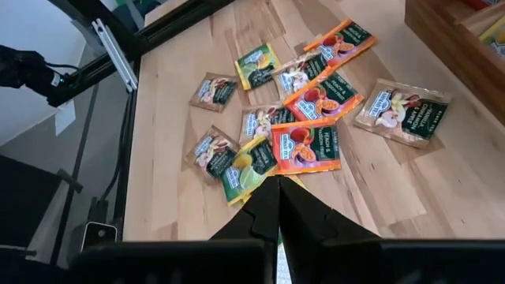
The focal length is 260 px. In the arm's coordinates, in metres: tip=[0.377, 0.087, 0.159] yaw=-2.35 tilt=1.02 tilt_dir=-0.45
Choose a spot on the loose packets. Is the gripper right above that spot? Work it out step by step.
Loose packets: pixel (307, 116)
Spot straight below the gripper: (352, 250)
Error right in the image ≈ -0.022 m
Error up in the image ≈ 0.154 m
Image right, in the arm's axes = (cos(yaw), sin(yaw)) = (cos(-2.35), sin(-2.35)) = (-0.703, -0.711)
Image up, in the arm's axes = (-sin(yaw), cos(yaw)) = (0.711, -0.703)
Move = error right * image right + error up * image up = -0.022 * (-0.703, -0.711) + 0.154 * (0.711, -0.703) = (0.125, -0.093) m
New position = tip + move = (0.377, 0.087) + (0.125, -0.093) = (0.502, -0.006) m
Distance to move = sqrt(0.125^2 + (-0.093)^2) = 0.156 m
Lined up (within 0.02 m)? 0.156 >= 0.02, so no
